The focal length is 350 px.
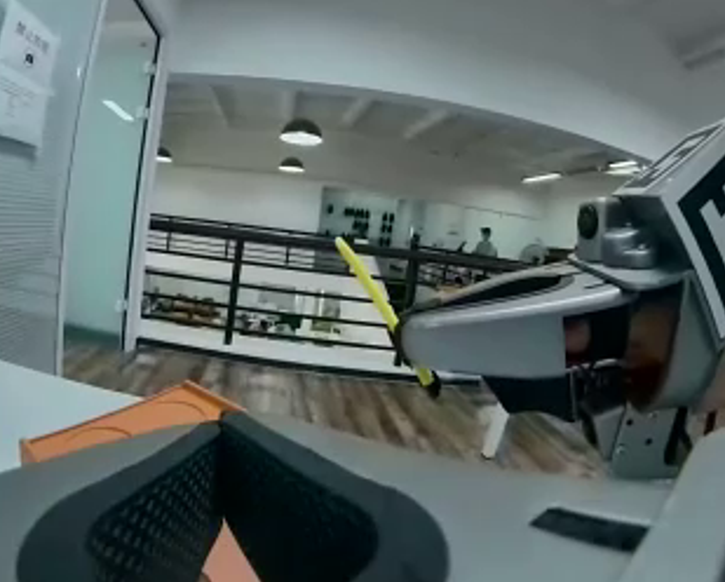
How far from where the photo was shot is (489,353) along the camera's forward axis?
0.16 meters

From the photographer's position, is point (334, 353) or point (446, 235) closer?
point (334, 353)

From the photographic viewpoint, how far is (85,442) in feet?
0.94

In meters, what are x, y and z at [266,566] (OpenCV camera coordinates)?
(-0.019, 0.074, 0.082)

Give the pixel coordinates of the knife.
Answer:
[376,299]

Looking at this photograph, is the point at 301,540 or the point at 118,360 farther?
the point at 118,360

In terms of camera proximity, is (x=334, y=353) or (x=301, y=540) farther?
(x=334, y=353)

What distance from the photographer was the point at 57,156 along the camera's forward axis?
0.98 metres

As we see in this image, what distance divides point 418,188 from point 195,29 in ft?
10.44

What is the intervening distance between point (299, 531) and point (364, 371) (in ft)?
9.52

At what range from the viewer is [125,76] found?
155.8 centimetres

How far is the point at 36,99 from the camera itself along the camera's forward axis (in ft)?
2.51

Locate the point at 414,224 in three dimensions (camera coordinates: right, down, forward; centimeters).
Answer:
(65.6, -81.3, 453.2)

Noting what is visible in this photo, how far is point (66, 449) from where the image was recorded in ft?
0.87

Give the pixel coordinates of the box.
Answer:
(125, 430)

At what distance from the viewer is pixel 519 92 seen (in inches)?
109.03

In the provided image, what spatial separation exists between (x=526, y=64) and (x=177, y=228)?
3293 mm

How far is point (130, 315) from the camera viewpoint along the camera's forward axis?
220.5cm

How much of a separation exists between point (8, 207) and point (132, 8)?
5.270 feet
